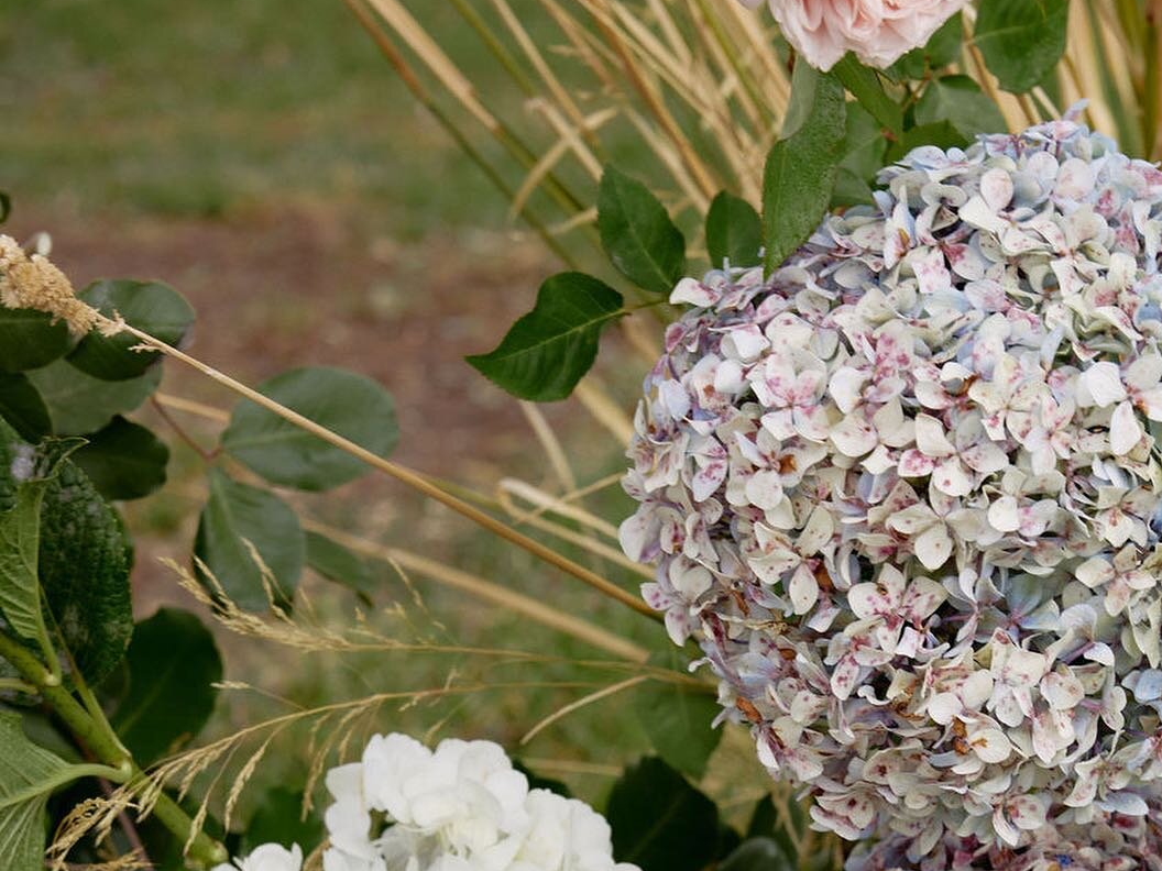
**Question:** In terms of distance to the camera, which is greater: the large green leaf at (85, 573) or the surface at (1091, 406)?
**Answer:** the large green leaf at (85, 573)

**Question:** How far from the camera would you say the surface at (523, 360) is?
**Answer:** Looks like 82.6 centimetres.

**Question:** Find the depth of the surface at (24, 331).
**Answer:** Roughly 86.0 centimetres.

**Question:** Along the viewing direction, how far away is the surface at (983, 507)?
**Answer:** Its depth is about 73.0 centimetres.

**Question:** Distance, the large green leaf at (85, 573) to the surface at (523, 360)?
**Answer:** Roughly 14.6 centimetres.

